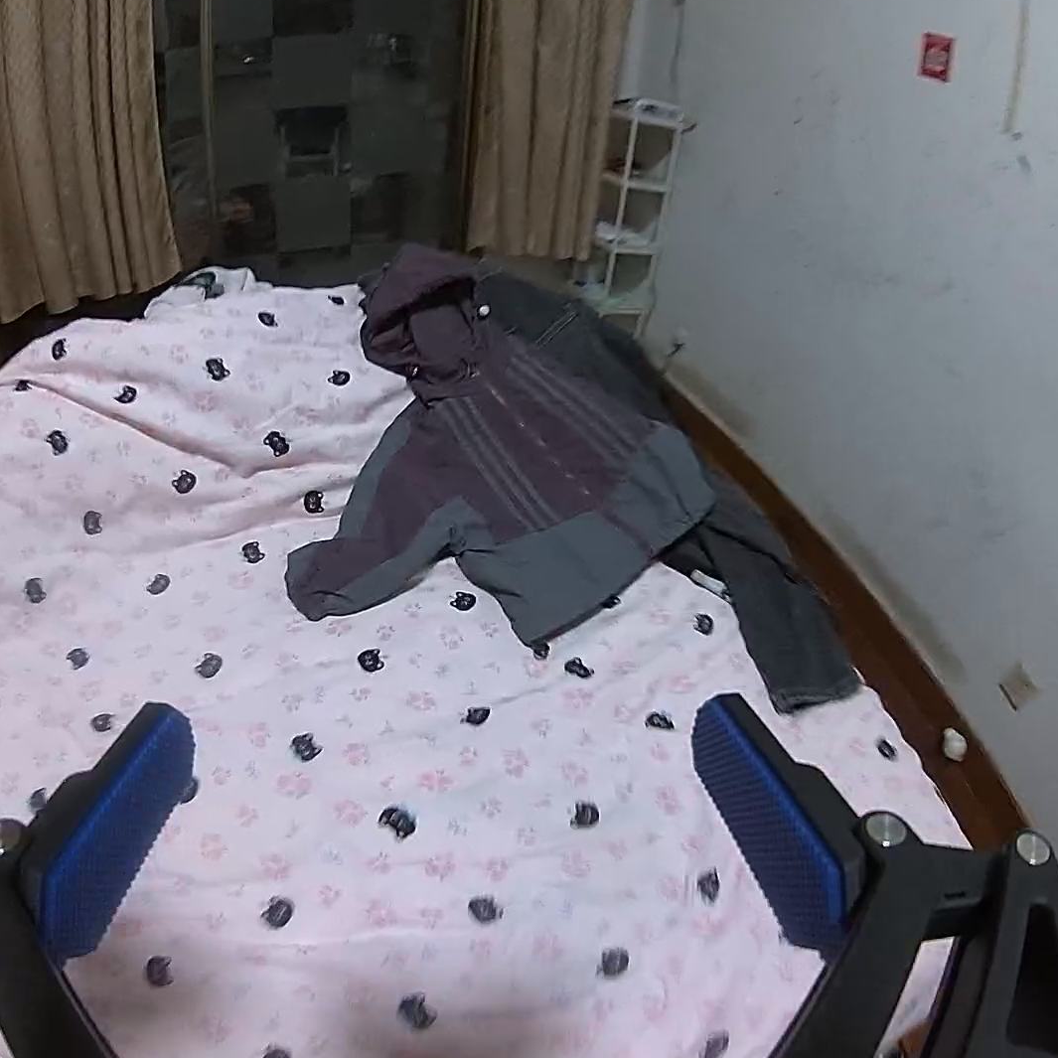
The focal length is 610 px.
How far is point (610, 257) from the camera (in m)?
1.700
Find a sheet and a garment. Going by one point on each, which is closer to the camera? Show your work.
Sheet: at (556, 963), depth ≈ 38.7 cm
Garment: at (512, 465), depth ≈ 72.8 cm
Comparison: 38.7 < 72.8
Closer: sheet
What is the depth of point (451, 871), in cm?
44.6
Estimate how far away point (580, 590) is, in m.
0.648
